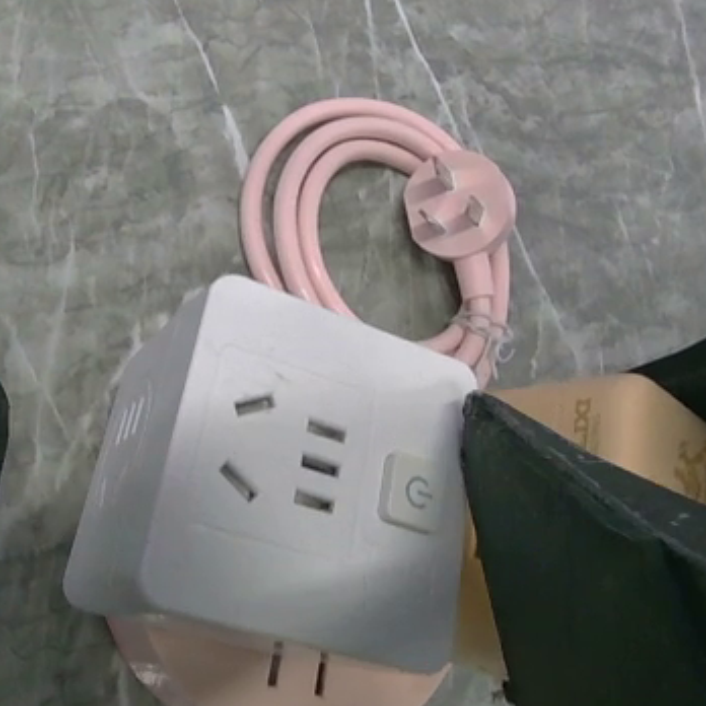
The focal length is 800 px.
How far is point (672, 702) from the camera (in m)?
0.073
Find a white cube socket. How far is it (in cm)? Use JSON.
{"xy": [276, 500], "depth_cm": 13.3}
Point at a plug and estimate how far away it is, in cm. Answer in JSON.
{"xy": [461, 207], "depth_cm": 26.4}
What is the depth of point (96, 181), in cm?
23.5
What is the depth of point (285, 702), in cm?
18.4
